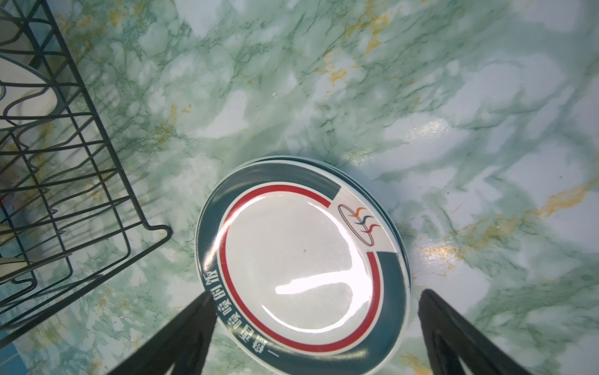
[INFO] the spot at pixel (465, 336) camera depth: 2.4 inches
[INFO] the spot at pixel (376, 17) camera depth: 5.4 inches
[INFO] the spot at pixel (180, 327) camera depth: 3.0 inches
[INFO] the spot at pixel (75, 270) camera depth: 12.7 inches
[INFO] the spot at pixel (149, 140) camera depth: 8.7 inches
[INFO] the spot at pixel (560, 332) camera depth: 5.6 inches
